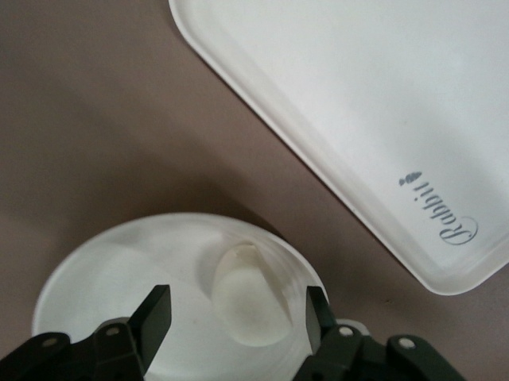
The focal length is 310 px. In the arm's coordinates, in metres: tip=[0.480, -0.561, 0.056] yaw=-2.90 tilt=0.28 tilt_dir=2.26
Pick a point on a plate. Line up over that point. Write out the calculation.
Plate: pixel (119, 277)
Where the gripper would land: (232, 265)
Error right in the picture ≈ -0.077 m
Error up in the picture ≈ -0.008 m
Picture right, in the arm's axes = (cos(yaw), sin(yaw)) = (cos(-2.90), sin(-2.90)) = (-0.971, -0.239)
Picture up, in the arm's axes = (-sin(yaw), cos(yaw)) = (0.239, -0.971)
Move = error right × picture right + error up × picture up = -0.077 × (-0.971, -0.239) + (-0.008) × (0.239, -0.971) = (0.073, 0.026) m
Target = tip + move = (0.480, -0.561) + (0.073, 0.026) = (0.553, -0.535) m
Length of the move = √(0.073² + 0.026²) = 0.077 m
Lined up to begin with (within 0.02 m)? 0.077 ≥ 0.02, so no
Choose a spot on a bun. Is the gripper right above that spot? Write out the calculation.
Bun: pixel (236, 309)
Where the gripper would land: (232, 265)
Error right in the picture ≈ 0.001 m
Error up in the picture ≈ -0.028 m
Picture right, in the arm's axes = (cos(yaw), sin(yaw)) = (cos(-2.90), sin(-2.90)) = (-0.971, -0.239)
Picture up, in the arm's axes = (-sin(yaw), cos(yaw)) = (0.239, -0.971)
Move = error right × picture right + error up × picture up = 0.001 × (-0.971, -0.239) + (-0.028) × (0.239, -0.971) = (-0.008, 0.027) m
Target = tip + move = (0.480, -0.561) + (-0.008, 0.027) = (0.472, -0.534) m
Length of the move = √((-0.008)² + 0.027²) = 0.028 m
Lined up (within 0.02 m)? 0.028 ≥ 0.02, so no
